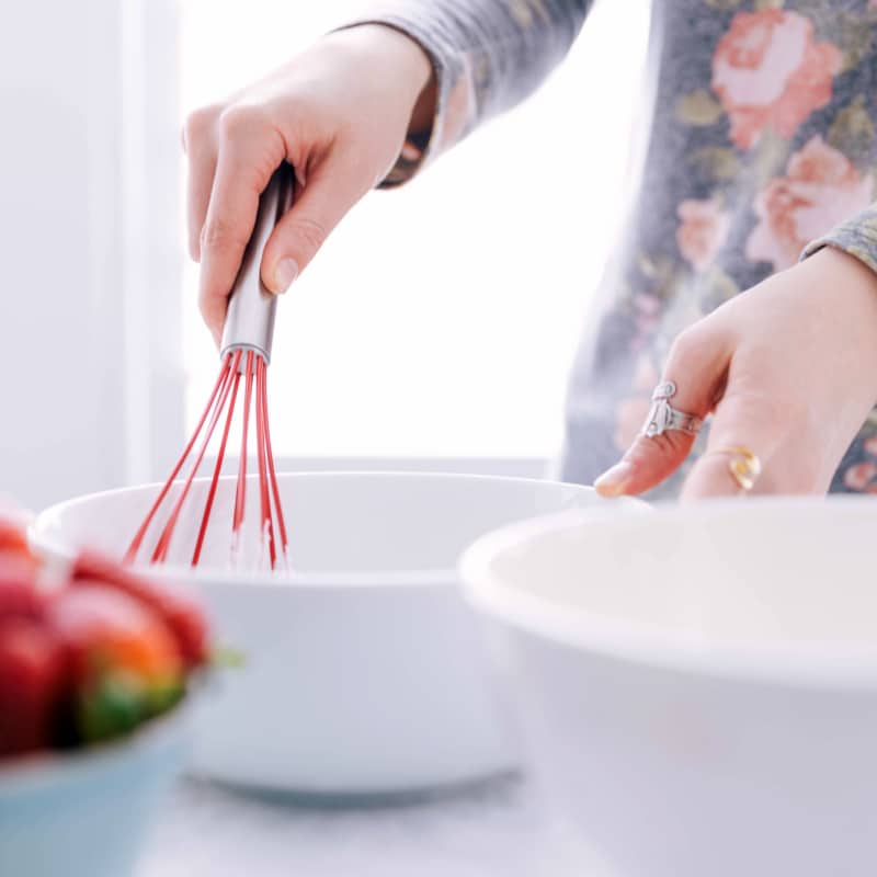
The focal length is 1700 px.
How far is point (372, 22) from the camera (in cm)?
90.1
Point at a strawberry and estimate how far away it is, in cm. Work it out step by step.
Location: (115, 659)
Edges: (84, 583), (140, 721)
Size in pixels = √((140 - 84)² + (721 - 583)²) = 149 px
Actual size ≈ 3.5 cm
Distance from the camera = focal length × actual size / size in pixels = 1700 × 3.5 / 149 = 39.9 cm
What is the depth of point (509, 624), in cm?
44.6
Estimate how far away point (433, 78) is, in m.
0.928
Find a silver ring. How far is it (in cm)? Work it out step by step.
Location: (669, 414)
Edges: (651, 398), (696, 434)
Size in pixels = √((696 - 651)² + (434 - 398)²) = 58 px
Actual size ≈ 2.4 cm
Distance from the camera = focal length × actual size / size in pixels = 1700 × 2.4 / 58 = 70.3 cm
